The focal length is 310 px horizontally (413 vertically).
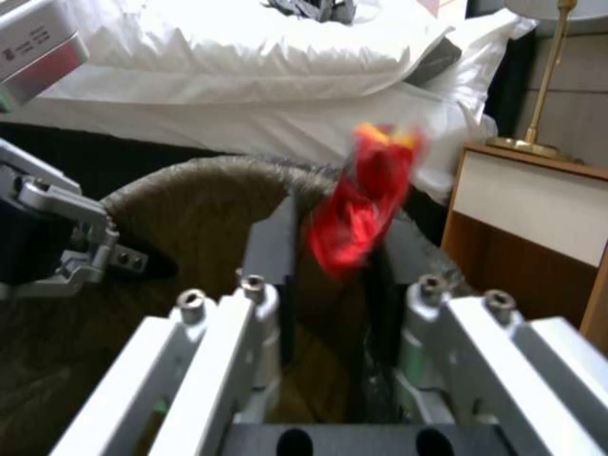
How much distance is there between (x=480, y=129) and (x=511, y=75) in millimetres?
257

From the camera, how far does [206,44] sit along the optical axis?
502 millimetres

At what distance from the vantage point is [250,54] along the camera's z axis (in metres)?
0.539

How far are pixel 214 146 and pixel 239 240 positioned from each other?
432 millimetres

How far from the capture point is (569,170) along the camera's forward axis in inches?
28.33

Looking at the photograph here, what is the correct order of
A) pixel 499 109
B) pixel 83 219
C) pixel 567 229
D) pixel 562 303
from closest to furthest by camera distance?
pixel 83 219 → pixel 567 229 → pixel 562 303 → pixel 499 109

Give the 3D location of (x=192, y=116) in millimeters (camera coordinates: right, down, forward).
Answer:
(-200, -152, 552)

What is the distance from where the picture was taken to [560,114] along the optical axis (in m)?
0.991

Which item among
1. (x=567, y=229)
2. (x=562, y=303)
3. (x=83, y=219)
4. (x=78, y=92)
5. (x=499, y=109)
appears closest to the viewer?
(x=83, y=219)

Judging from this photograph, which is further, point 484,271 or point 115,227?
point 484,271

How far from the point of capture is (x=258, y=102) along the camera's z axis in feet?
1.972

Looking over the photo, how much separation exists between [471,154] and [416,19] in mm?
338

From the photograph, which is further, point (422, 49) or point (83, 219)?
point (422, 49)

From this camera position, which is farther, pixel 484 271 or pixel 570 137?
pixel 484 271

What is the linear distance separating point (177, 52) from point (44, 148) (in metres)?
0.249

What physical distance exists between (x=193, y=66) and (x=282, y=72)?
16.5 cm

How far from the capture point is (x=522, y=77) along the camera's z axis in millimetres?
1060

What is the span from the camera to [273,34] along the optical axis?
56.7 centimetres

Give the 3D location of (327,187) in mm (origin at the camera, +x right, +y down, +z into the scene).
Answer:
(13, -18, 178)

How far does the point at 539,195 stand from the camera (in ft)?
2.546

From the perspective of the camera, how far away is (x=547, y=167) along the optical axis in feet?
2.492

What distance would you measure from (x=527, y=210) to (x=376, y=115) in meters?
0.440

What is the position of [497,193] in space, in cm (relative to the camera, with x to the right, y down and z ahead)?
(54.3, -7.5, 86.0)
